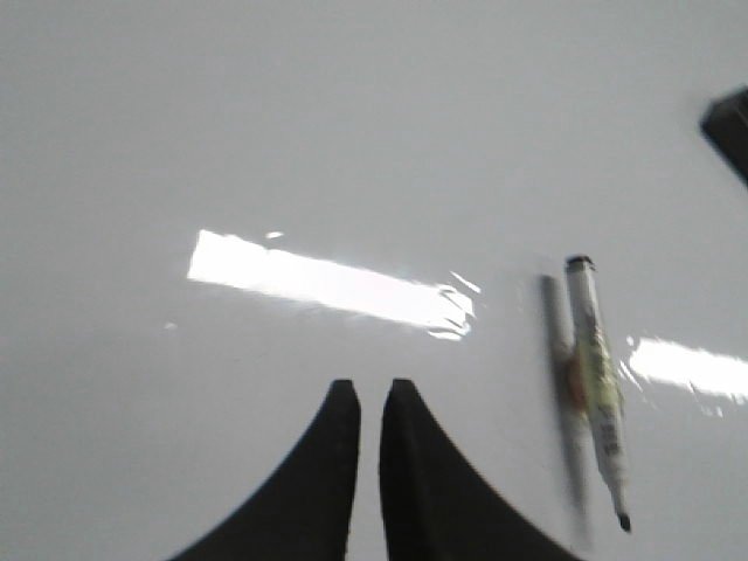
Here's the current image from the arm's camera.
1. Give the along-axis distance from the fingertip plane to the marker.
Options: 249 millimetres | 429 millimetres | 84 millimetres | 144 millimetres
144 millimetres
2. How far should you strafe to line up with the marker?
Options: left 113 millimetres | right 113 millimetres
right 113 millimetres
